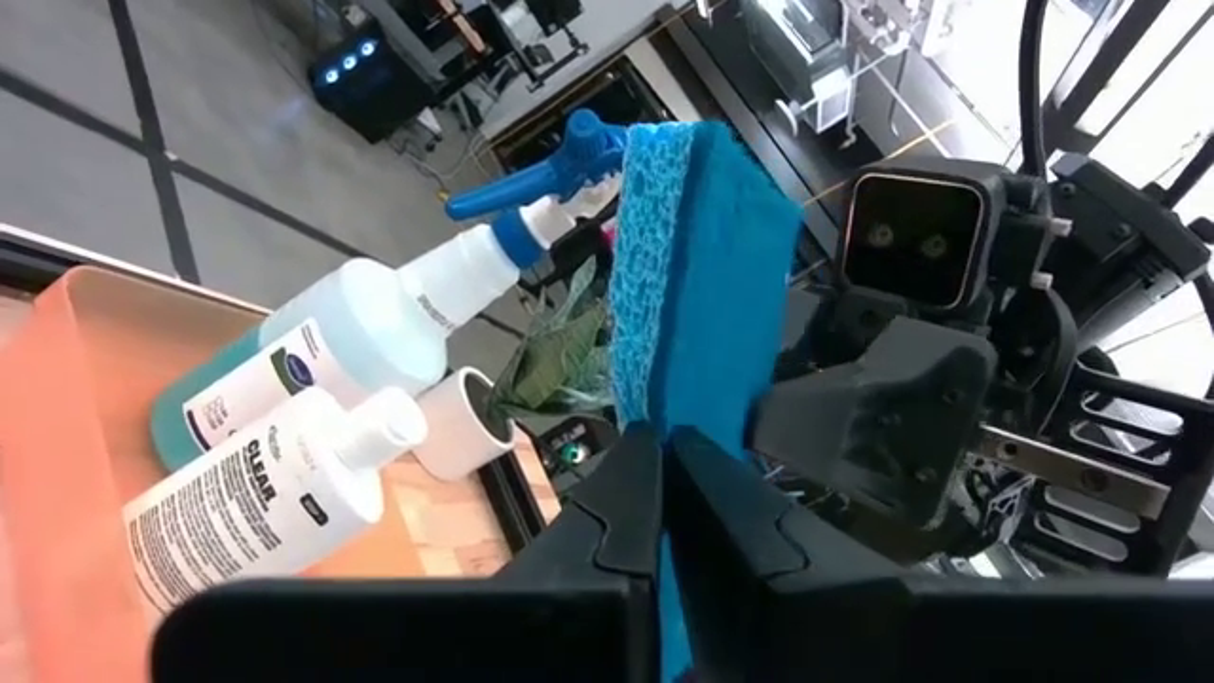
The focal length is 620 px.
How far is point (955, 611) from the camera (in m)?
0.04
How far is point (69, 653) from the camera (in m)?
0.25
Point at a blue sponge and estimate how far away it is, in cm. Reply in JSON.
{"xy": [710, 221], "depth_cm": 10.7}
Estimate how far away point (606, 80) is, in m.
5.17
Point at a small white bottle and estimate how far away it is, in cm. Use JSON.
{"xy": [275, 496], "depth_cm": 24.9}
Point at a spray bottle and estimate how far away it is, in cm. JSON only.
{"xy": [351, 340], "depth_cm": 32.7}
